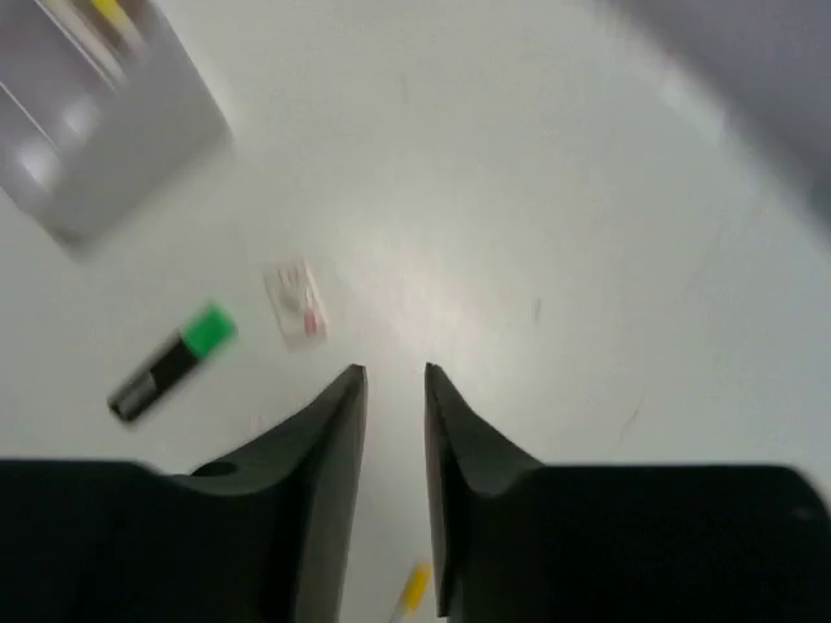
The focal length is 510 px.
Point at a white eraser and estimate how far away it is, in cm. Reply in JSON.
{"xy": [296, 303], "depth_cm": 40.4}
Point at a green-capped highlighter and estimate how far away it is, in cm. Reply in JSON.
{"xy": [175, 361], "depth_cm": 39.5}
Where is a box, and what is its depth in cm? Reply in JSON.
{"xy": [104, 130], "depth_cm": 35.4}
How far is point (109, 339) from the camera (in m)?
0.396
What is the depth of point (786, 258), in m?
0.432
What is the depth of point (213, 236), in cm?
41.3
